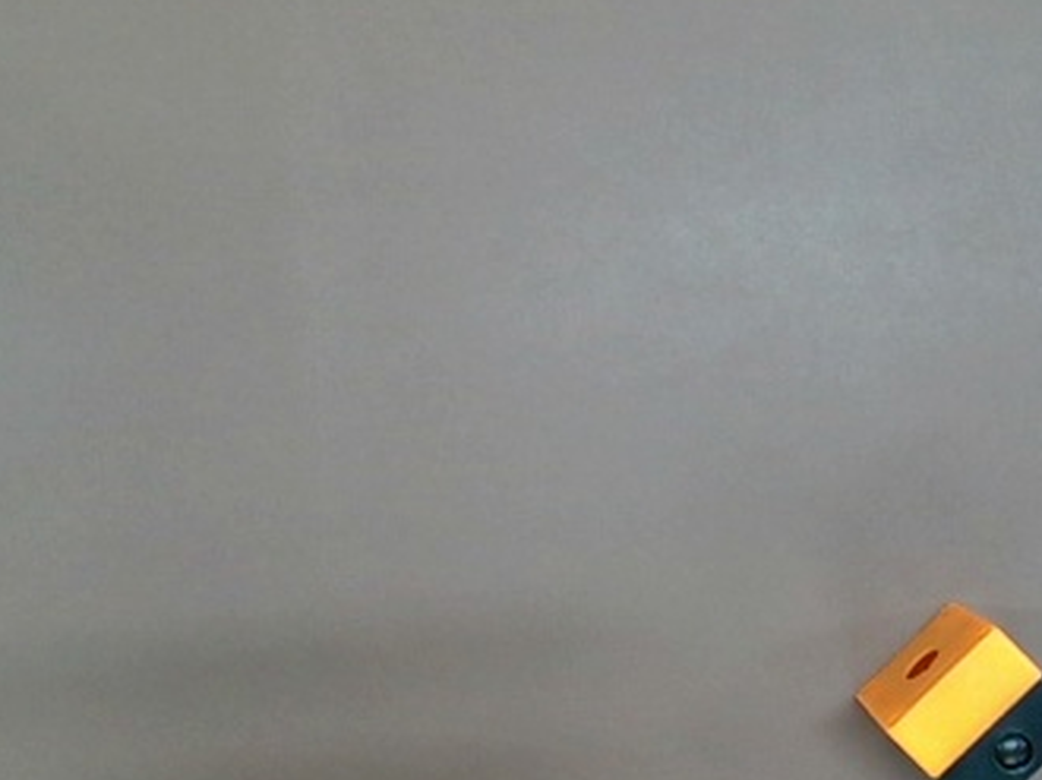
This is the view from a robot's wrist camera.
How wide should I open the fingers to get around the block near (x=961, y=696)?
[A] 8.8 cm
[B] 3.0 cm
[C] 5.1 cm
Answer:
A
